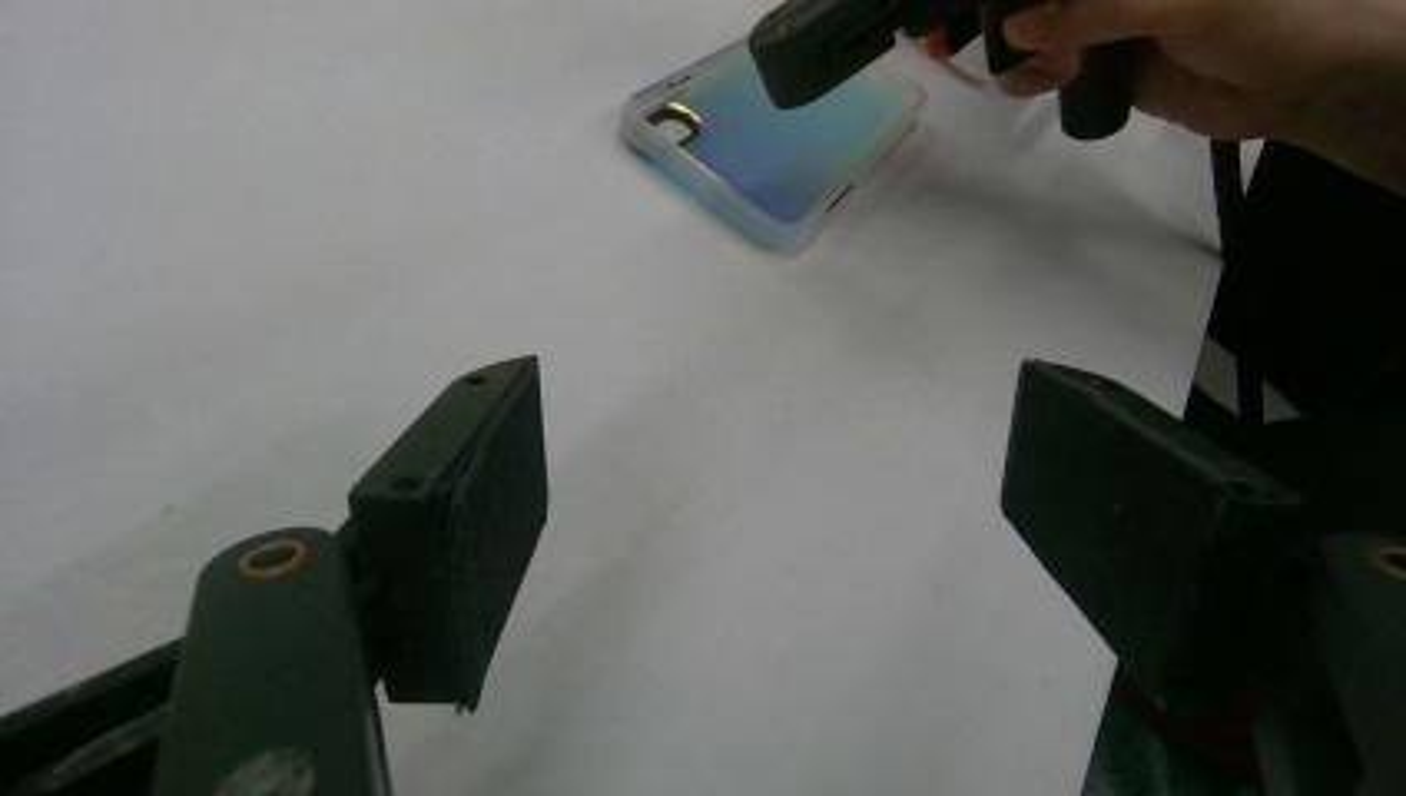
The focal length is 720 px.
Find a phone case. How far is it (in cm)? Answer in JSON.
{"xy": [764, 160], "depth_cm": 26.3}
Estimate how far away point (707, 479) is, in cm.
18.3
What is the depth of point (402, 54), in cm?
23.1
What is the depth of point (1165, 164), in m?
0.383
